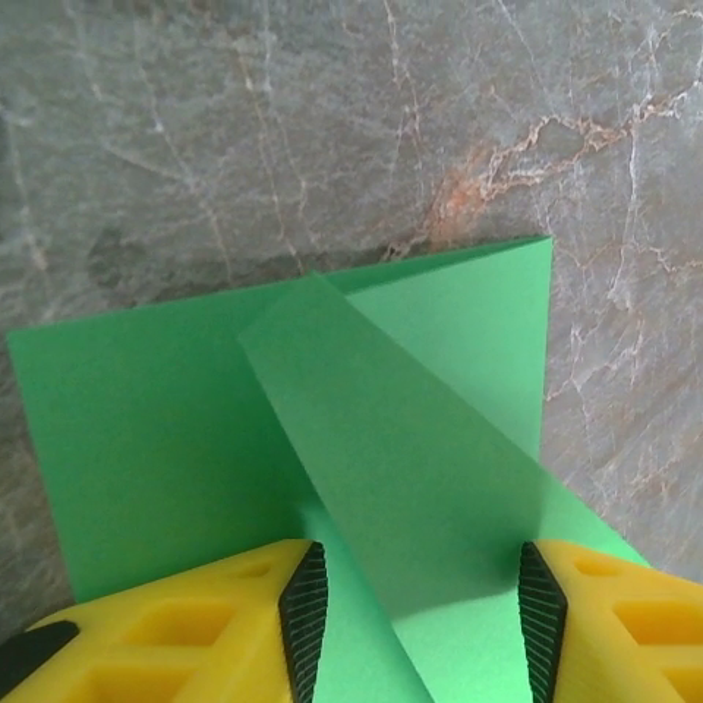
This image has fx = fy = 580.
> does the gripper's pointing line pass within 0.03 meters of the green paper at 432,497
Yep
